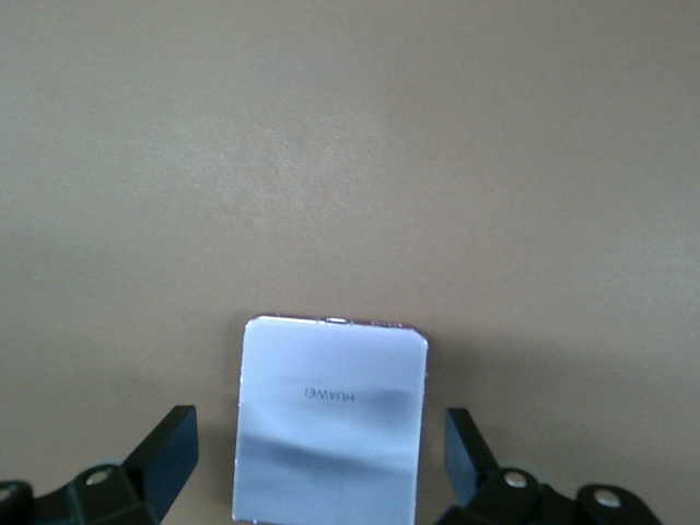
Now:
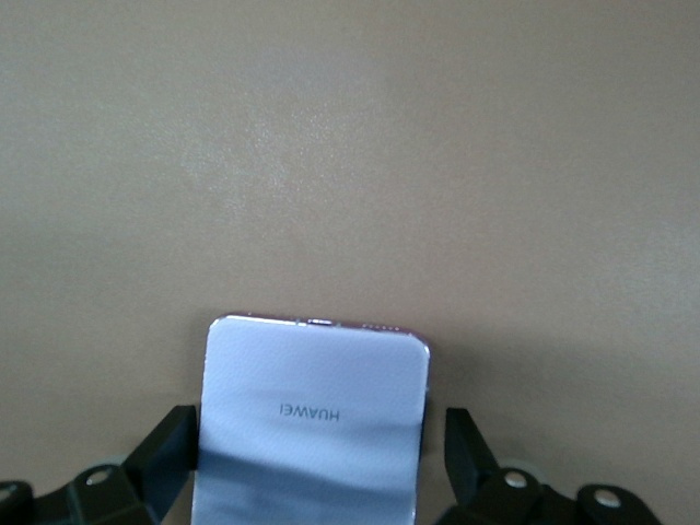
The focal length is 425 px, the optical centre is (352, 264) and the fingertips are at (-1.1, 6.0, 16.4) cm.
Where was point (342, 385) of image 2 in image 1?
[356, 372]
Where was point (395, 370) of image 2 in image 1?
[399, 359]
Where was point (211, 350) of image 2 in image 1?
[247, 345]
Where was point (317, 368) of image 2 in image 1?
[335, 358]
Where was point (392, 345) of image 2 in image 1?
[396, 338]
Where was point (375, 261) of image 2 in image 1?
[381, 268]
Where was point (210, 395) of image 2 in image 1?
[247, 382]
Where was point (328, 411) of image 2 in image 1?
[345, 393]
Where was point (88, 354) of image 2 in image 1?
[143, 351]
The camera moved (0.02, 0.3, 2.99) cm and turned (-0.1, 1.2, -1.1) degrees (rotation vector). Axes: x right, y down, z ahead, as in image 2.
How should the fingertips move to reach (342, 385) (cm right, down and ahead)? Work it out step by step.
Same point in image 1: (356, 372)
Lens distortion: small
With the camera's turn undone = (356, 372) rotated by (0.1, -1.2, 1.1) degrees = (345, 371)
Parallax in y = 371 - 385 = -14 px
Pixels from centre = 371 - 264 = 107 px
Depth = (focal length · move down - pixels from centre · move ahead) / parallax = (425 · 0.3 - 107 · 2.99) / (-14) = (127.5 - 319.93) / (-14) = -192.43 / (-14) = 13.7 cm
Right of the camera = (x - centre x) · depth / focal length = (342 - 352) · 13.7 / 425 = -0.3 cm
Down from the camera = (y - centre y) · depth / focal length = (385 - 264) · 13.7 / 425 = 3.9 cm
Offset = (right, down, depth) - fingertips = (-0.3, 3.9, 13.7) - (-1.1, 6.0, 16.4) = (0.8, -2.1, -2.7) cm
Between the fingers? no
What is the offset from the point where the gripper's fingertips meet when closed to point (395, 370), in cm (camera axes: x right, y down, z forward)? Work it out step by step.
Same point in image 1: (399, 359)
Lens distortion: small
With the camera's turn undone = (399, 359) rotated by (0.1, -1.2, 1.1) degrees = (388, 359)
Parallax in y = 359 - 370 = -11 px
Pixels from centre = 359 - 264 = 95 px
Depth = (focal length · move down - pixels from centre · move ahead) / parallax = (425 · 0.3 - 95 · 2.99) / (-11) = (127.5 - 284.05) / (-11) = -156.55 / (-11) = 14.2 cm
Right of the camera = (x - centre x) · depth / focal length = (395 - 352) · 14.2 / 425 = 1.4 cm
Down from the camera = (y - centre y) · depth / focal length = (370 - 264) · 14.2 / 425 = 3.5 cm
Offset = (right, down, depth) - fingertips = (1.4, 3.5, 14.2) - (-1.1, 6.0, 16.4) = (2.5, -2.5, -2.2) cm
Between the fingers? no
